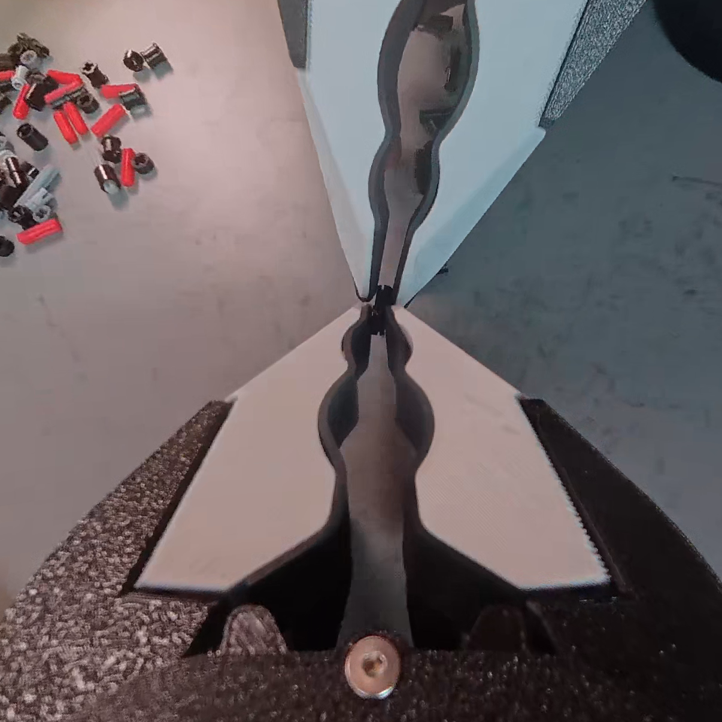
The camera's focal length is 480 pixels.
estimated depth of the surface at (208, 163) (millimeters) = 195
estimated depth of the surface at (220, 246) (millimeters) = 183
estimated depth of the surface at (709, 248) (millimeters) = 151
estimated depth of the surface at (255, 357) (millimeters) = 168
